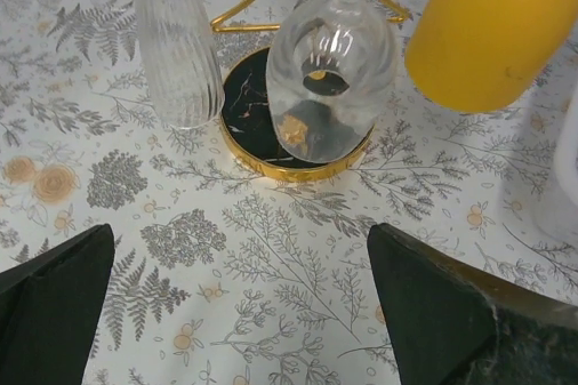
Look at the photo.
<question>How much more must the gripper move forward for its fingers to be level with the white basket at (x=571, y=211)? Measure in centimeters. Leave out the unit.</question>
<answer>9.9</answer>
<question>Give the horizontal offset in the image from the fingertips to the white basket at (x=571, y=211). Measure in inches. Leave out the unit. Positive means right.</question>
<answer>9.0</answer>
